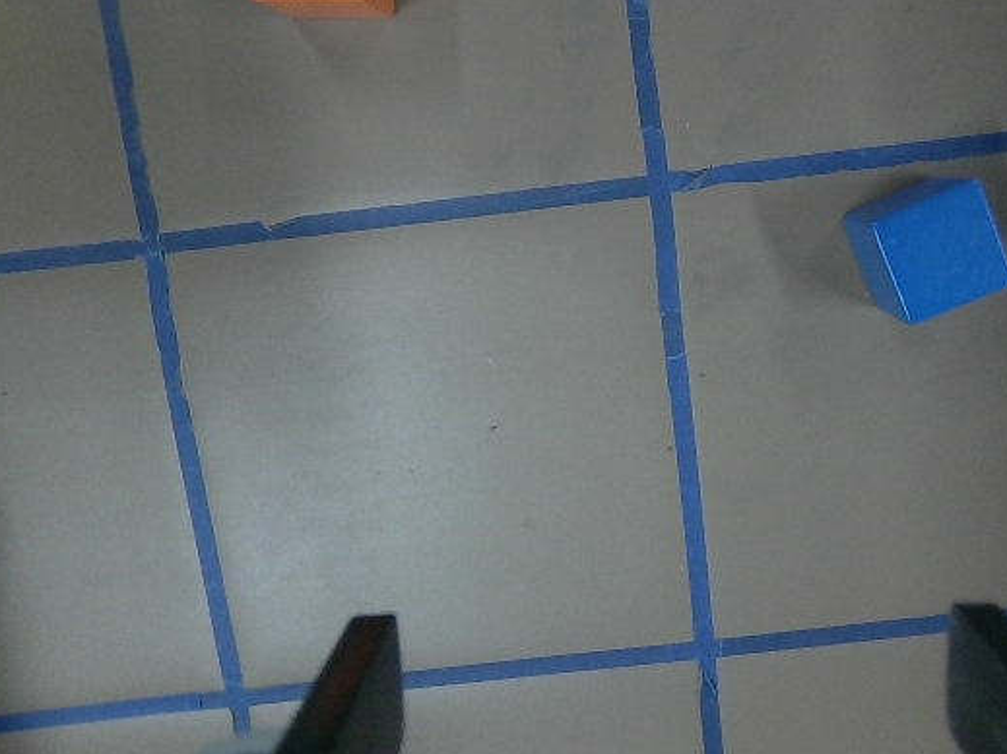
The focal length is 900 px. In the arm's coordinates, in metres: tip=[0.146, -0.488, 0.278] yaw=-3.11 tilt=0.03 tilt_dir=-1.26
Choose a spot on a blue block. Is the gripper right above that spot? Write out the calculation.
Blue block: pixel (928, 245)
Where the gripper would land: (632, 373)
Error right in the image ≈ 0.126 m
Error up in the image ≈ 0.061 m
Image right, in the arm's axes = (cos(yaw), sin(yaw)) = (cos(-3.11), sin(-3.11)) = (-1.000, -0.032)
Image up, in the arm's axes = (-sin(yaw), cos(yaw)) = (0.032, -1.000)
Move = error right · image right + error up · image up = 0.126 · (-1.000, -0.032) + 0.061 · (0.032, -1.000) = (-0.124, -0.065) m
Goal = tip + move = (0.146, -0.488) + (-0.124, -0.065) = (0.022, -0.553) m
Distance to move = √((-0.124)² + (-0.065)²) = 0.140 m
Lined up (within 0.02 m)? 0.140 ≥ 0.02, so no
